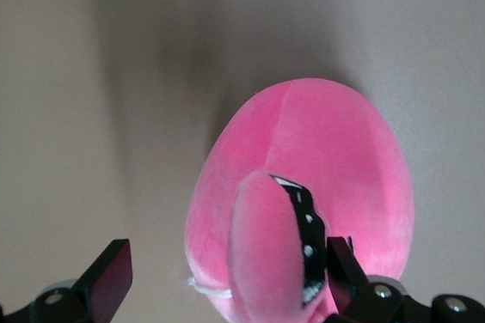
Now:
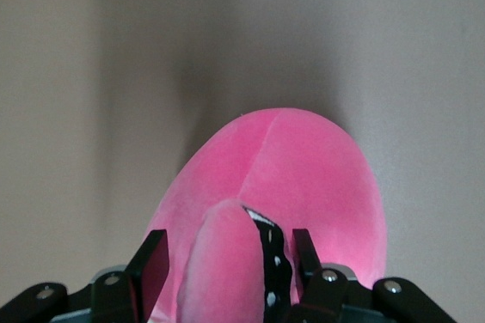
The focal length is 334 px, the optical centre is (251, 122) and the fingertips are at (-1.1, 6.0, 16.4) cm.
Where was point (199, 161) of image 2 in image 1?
[224, 142]
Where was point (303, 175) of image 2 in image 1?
[322, 139]
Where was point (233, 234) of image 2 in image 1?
[266, 200]
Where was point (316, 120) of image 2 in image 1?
[327, 86]
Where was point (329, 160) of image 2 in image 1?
[345, 121]
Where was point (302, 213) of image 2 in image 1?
[326, 174]
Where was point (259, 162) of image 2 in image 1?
[279, 134]
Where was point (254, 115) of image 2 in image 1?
[267, 91]
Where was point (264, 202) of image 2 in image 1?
[289, 169]
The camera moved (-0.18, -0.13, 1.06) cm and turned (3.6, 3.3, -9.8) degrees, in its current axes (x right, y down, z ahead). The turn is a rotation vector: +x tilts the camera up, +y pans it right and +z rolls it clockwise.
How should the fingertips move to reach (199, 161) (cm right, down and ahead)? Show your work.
Same point in image 1: (224, 142)
Lens distortion: small
Corrected for the turn = (224, 142) rotated by (-3.6, -3.3, 9.8) degrees = (200, 157)
Shift in y = 157 − 161 = -4 px, too small to triangulate
Depth ≈ 19.9 cm
Right of the camera = (x − centre x) × depth / focal length = (199 − 251) × 19.9 / 334 = -3.1 cm
Down from the camera = (y − centre y) × depth / focal length = (161 − 122) × 19.9 / 334 = 2.3 cm
Offset = (right, down, depth) − fingertips = (-3.1, 2.3, 19.9) − (-1.1, 6.0, 16.4) = (-2.0, -3.7, 3.5) cm
Would closing now pinch that exact spot? no
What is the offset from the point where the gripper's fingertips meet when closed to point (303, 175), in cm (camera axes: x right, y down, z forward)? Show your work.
Same point in image 1: (322, 139)
Lens distortion: small
Corrected for the turn = (322, 139) rotated by (-3.6, -3.3, 9.8) degrees = (297, 170)
Shift in x = 297 − 303 = -6 px, too small to triangulate
Depth ≈ 17.5 cm
Right of the camera = (x − centre x) × depth / focal length = (303 − 251) × 17.5 / 334 = 2.7 cm
Down from the camera = (y − centre y) × depth / focal length = (175 − 122) × 17.5 / 334 = 2.8 cm
Offset = (right, down, depth) − fingertips = (2.7, 2.8, 17.5) − (-1.1, 6.0, 16.4) = (3.8, -3.2, 1.1) cm
Would closing now pinch that exact spot? no
